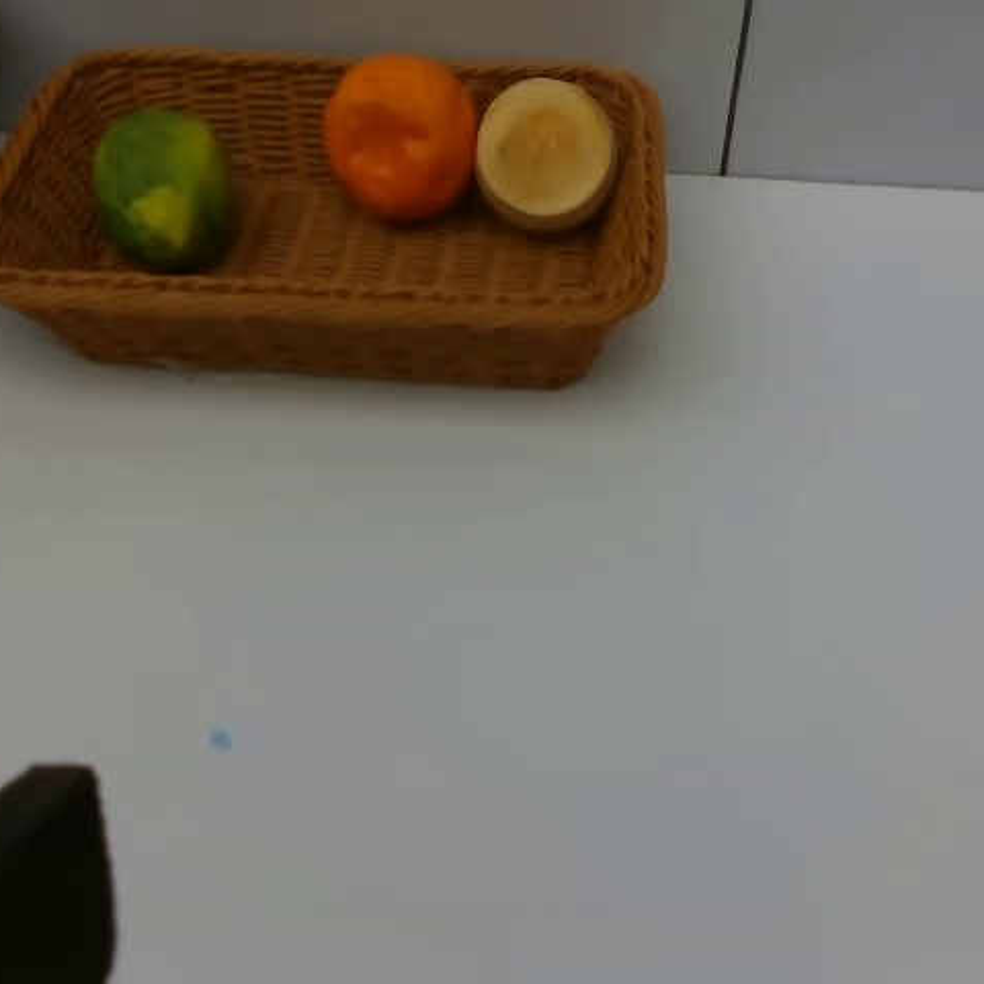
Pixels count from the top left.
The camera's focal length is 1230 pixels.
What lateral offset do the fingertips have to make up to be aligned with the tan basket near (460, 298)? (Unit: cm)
About 2.9 cm left, I think.

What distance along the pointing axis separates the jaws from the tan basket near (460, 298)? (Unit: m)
It's 0.381 m.

